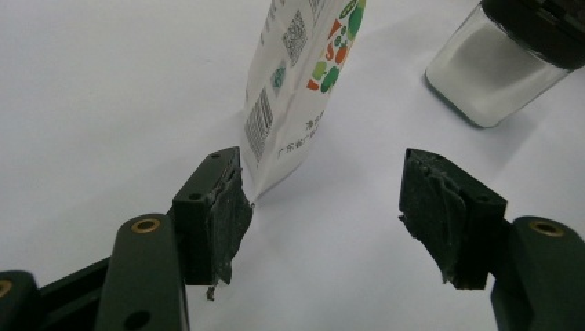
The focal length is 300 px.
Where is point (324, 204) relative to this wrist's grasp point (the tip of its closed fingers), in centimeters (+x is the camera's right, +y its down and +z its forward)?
(0.8, 2.0, 5.6)

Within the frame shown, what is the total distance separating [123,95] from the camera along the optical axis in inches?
6.76

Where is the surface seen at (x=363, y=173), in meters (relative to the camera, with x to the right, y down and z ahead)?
(0.044, 0.005, 0.186)

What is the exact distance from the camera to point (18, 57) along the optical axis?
6.62 inches

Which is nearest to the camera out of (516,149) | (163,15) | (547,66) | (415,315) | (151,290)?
(151,290)

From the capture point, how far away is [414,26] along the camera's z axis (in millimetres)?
288

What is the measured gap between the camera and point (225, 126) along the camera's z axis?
0.585 feet

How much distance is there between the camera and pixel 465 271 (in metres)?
0.075

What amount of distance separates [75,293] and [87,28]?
19.3 cm

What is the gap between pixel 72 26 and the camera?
18.8 centimetres

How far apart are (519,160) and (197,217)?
0.825 ft

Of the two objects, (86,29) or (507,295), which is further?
(86,29)

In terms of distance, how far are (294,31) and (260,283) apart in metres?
0.111

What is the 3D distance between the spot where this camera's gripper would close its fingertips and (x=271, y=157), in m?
0.037

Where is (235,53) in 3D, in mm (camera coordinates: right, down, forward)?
(-41, -80, 211)

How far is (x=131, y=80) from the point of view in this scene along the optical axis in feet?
0.585

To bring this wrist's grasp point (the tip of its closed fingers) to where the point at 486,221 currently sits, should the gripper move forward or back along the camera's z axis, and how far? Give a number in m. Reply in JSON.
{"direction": "back", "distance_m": 0.041}

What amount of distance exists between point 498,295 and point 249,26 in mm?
226

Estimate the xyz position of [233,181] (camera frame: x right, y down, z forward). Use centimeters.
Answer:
(-1.7, 0.5, 8.7)

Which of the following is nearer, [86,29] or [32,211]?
[32,211]

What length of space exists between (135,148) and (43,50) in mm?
88

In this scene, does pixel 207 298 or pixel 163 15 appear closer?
pixel 207 298

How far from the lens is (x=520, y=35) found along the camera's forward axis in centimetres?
17.9

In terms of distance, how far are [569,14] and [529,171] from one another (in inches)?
4.29

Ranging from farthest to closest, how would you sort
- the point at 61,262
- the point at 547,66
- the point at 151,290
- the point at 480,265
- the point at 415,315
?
the point at 547,66, the point at 415,315, the point at 61,262, the point at 480,265, the point at 151,290

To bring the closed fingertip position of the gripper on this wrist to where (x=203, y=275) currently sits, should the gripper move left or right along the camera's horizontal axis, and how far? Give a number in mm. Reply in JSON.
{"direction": "left", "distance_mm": 32}

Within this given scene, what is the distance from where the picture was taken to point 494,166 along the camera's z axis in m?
0.218
